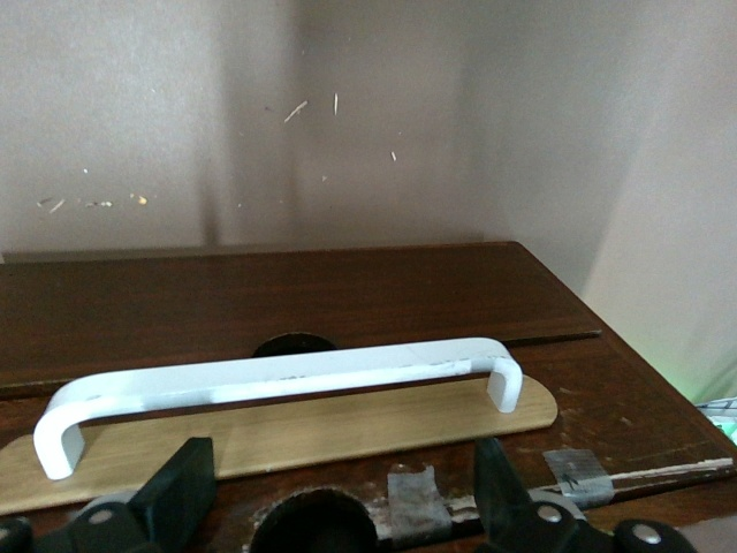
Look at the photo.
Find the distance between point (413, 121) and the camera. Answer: 27cm
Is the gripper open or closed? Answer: It is open.
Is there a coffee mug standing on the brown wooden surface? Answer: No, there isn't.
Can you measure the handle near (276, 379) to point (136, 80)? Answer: 18cm
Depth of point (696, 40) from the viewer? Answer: 28cm
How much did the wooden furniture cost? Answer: Can't tell from the photo.
